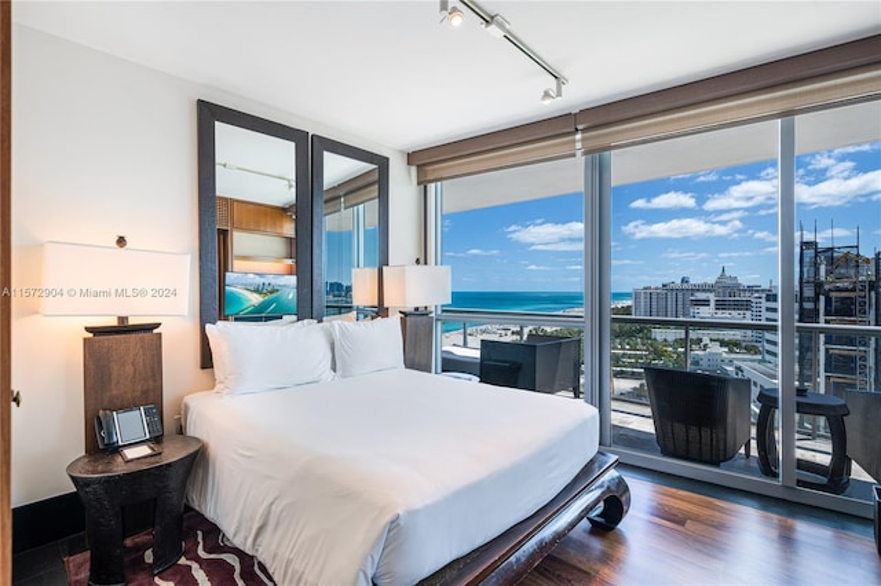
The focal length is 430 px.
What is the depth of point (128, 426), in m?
2.162
